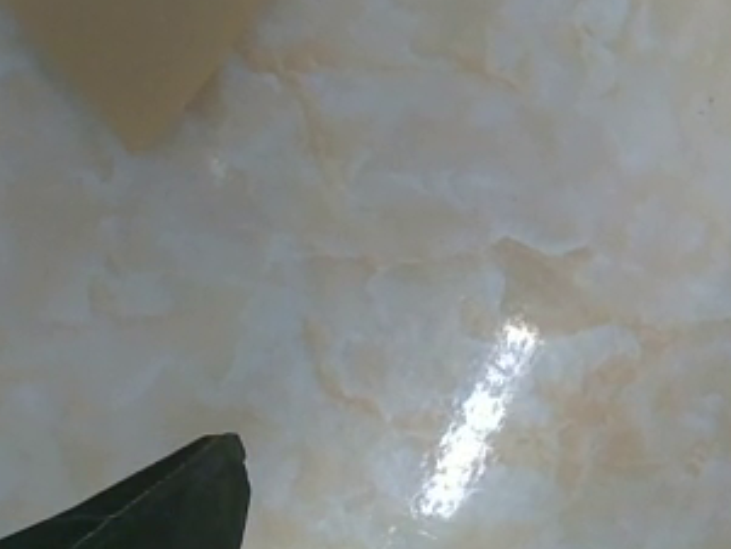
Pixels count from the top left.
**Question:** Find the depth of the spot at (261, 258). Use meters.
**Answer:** 0.253 meters

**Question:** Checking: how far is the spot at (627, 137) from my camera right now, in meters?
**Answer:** 0.269 meters

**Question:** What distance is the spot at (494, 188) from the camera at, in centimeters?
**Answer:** 26.3 centimeters

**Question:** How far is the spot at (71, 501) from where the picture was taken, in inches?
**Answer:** 9.9 inches

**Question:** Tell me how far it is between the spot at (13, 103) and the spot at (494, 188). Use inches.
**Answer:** 4.7 inches

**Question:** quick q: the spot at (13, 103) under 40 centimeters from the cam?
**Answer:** yes

